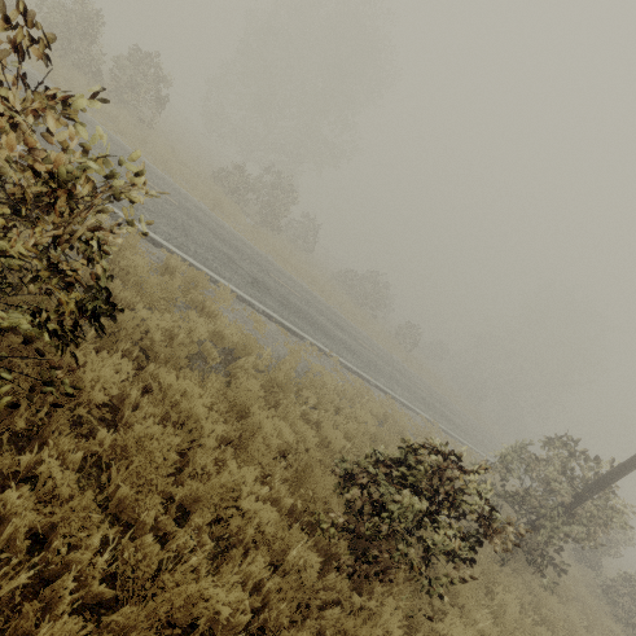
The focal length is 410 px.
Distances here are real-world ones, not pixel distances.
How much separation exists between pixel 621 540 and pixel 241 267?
64.3 feet

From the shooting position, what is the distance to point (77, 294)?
267 cm

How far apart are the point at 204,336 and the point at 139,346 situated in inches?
39.4

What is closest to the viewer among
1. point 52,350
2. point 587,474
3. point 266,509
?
point 52,350

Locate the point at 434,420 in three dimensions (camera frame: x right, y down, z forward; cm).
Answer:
(499, 452, 1831)

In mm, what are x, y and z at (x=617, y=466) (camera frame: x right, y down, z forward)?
(7100, 3613, 10377)

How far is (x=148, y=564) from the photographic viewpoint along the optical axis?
3031 millimetres

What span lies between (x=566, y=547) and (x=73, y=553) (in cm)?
2228

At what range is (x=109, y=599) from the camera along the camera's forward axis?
277cm

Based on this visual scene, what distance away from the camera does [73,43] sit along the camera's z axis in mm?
16296

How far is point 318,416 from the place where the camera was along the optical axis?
26.7 feet

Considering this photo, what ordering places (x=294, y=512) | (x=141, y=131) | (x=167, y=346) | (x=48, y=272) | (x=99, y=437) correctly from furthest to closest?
(x=141, y=131) → (x=167, y=346) → (x=294, y=512) → (x=99, y=437) → (x=48, y=272)

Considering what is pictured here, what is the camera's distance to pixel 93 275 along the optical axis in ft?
8.79

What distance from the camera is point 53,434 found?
3204 mm

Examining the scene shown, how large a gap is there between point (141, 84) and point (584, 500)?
22.1 meters

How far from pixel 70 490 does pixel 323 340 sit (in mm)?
10946

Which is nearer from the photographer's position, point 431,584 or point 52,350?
point 52,350

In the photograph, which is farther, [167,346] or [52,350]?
[167,346]

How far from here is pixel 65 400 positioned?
380cm

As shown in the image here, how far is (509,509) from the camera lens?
47.8 feet

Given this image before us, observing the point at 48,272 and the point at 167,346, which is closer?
the point at 48,272
